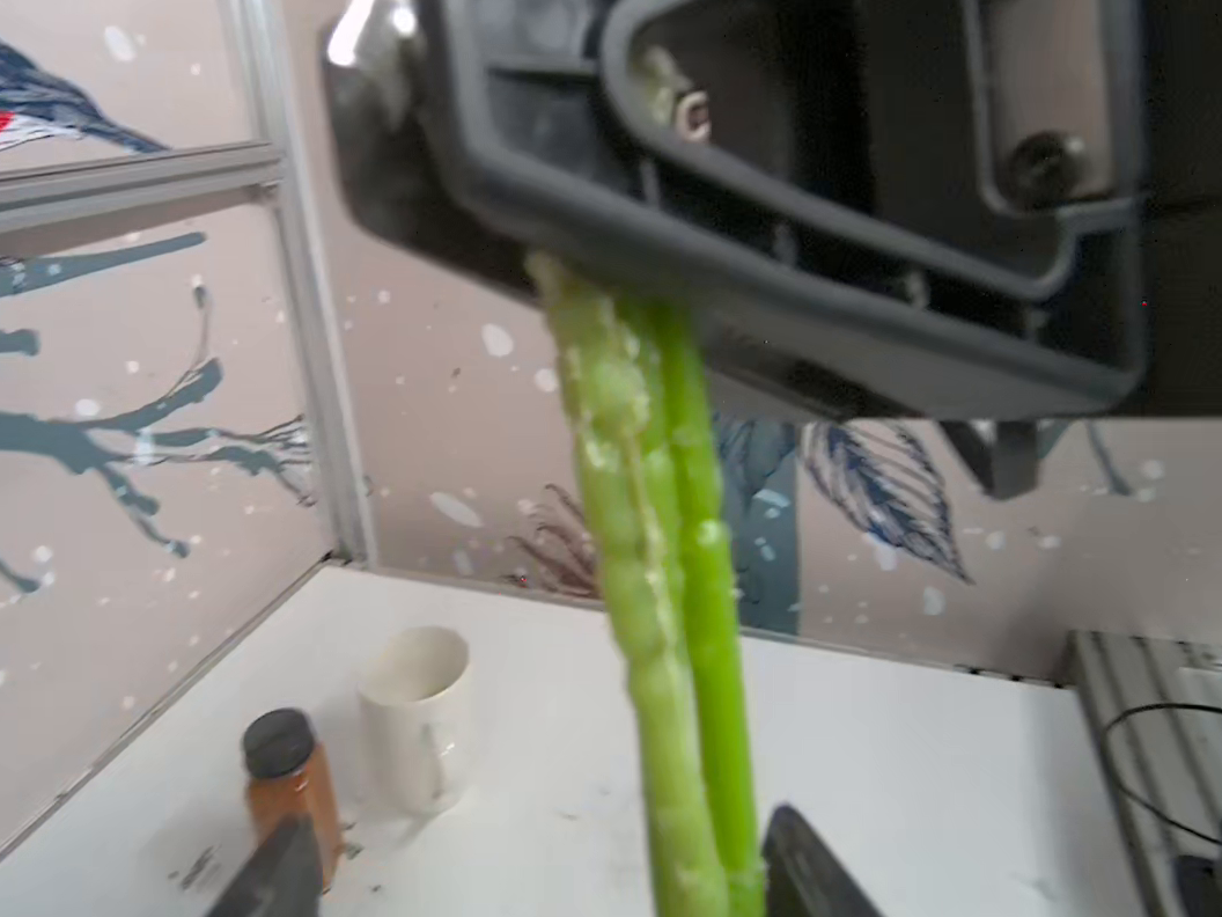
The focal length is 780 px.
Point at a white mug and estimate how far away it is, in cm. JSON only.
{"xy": [400, 669], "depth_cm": 57.2}
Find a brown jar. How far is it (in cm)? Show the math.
Location: (285, 756)
Edge pixels: (249, 809), (332, 792)
Apparent size = sqrt((332 - 249)^2 + (809 - 792)^2) = 85 px
Physical size ≈ 4.9 cm
Distance = focal length * physical size / apparent size = 780 * 4.9 / 85 = 45.0 cm
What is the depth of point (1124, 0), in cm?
8.0
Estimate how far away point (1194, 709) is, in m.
0.566
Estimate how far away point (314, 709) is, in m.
0.663
